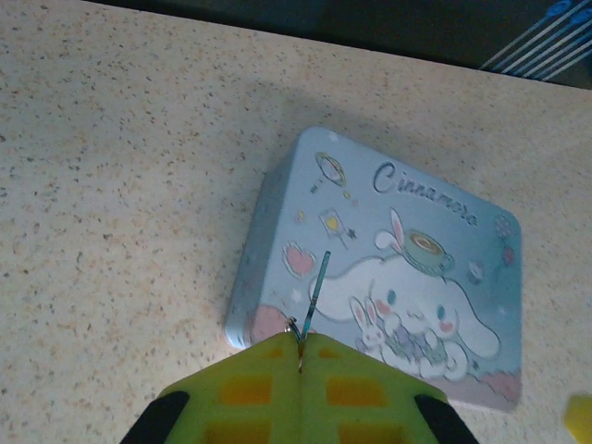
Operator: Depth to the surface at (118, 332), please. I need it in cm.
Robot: The surface at (118, 332) sits about 20.7 centimetres away.
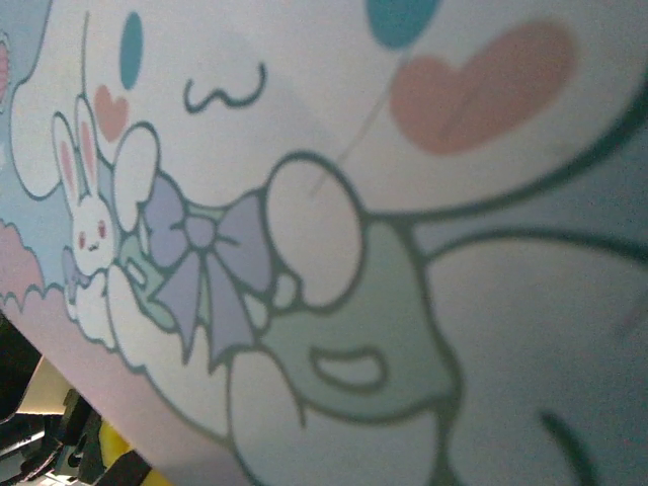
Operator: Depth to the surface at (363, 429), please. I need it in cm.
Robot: The surface at (363, 429) sits about 5.5 centimetres away.
